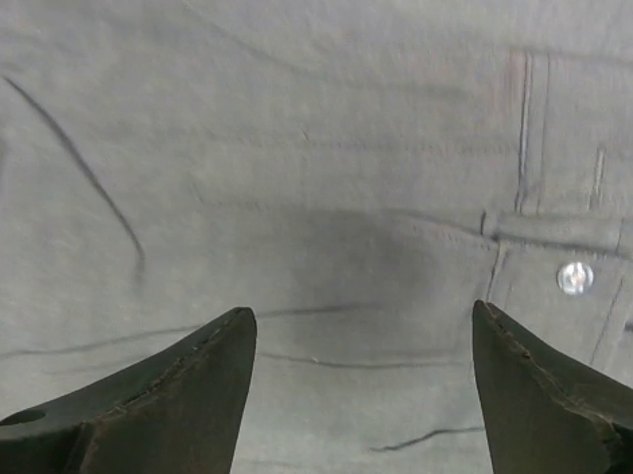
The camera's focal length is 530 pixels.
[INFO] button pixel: (x=574, y=278)
